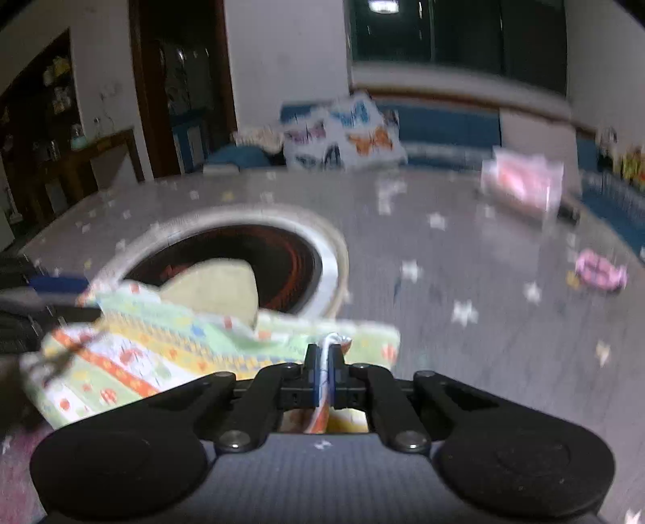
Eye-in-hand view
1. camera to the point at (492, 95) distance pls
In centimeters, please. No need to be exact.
181
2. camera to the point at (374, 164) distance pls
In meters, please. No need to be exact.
1.42
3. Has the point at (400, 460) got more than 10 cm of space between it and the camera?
no
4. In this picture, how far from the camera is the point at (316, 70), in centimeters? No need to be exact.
161
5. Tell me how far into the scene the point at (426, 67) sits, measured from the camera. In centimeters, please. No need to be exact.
182
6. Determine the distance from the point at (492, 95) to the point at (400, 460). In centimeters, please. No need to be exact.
271
